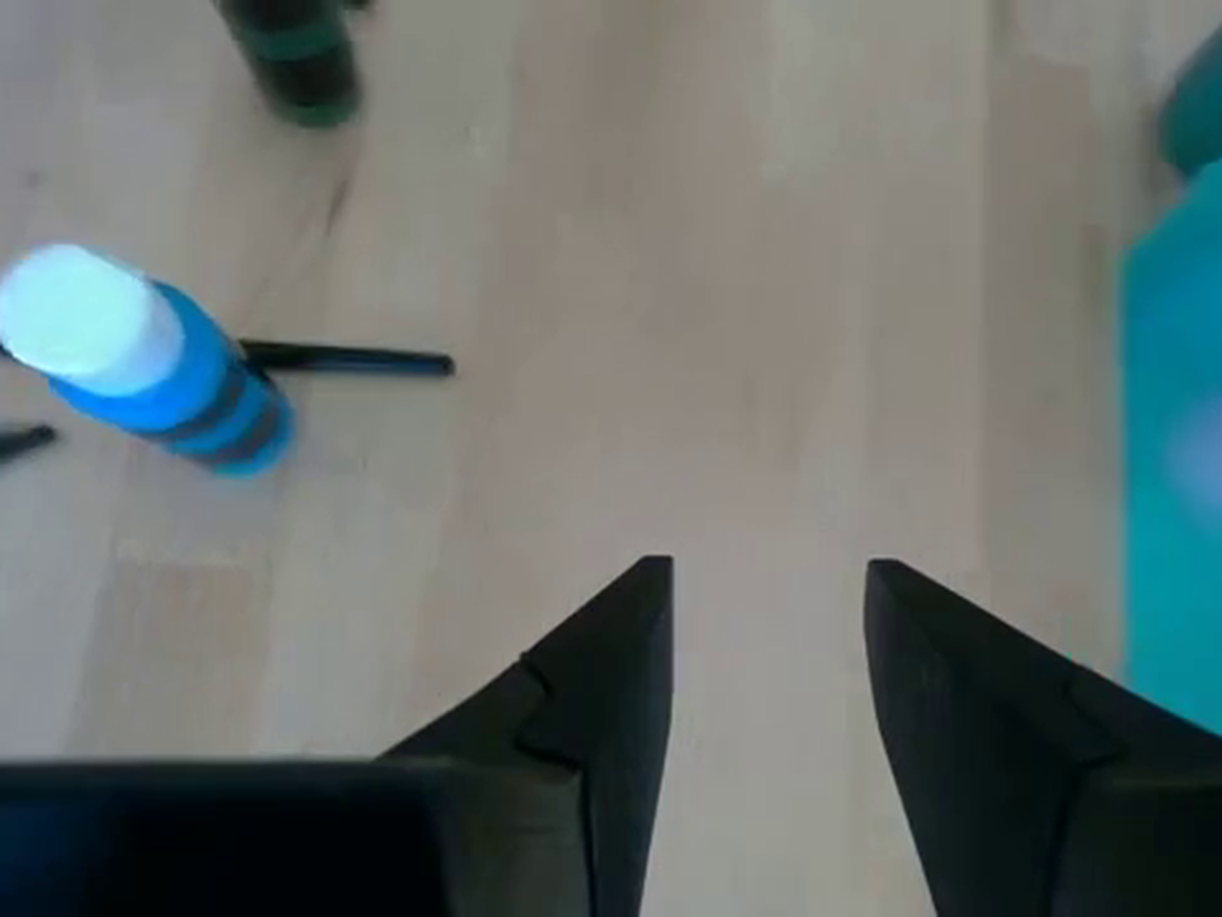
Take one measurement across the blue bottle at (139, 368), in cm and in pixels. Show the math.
Actual size ≈ 3.3 cm
Opposite edges: (115, 423), (175, 289)
Size in the image = √((175 - 115)² + (423 - 289)²) = 147 px
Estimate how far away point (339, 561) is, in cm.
25.4
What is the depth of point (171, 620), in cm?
24.1
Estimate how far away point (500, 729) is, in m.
0.062
